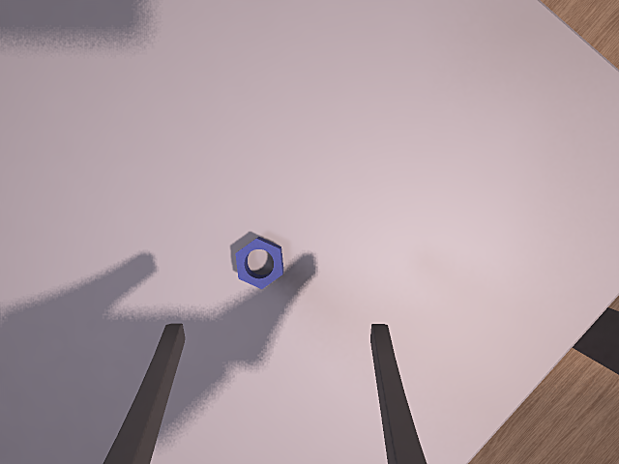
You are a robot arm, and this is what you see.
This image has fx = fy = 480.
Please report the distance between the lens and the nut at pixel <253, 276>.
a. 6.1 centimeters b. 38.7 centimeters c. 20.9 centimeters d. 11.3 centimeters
c. 20.9 centimeters

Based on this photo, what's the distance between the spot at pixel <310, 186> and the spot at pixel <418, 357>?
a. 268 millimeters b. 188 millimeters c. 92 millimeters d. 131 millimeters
c. 92 millimeters

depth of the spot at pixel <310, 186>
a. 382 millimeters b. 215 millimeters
b. 215 millimeters

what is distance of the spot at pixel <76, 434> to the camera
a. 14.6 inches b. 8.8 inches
b. 8.8 inches

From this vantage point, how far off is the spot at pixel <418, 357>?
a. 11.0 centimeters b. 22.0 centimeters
b. 22.0 centimeters

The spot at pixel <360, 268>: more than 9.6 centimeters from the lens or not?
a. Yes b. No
a. Yes

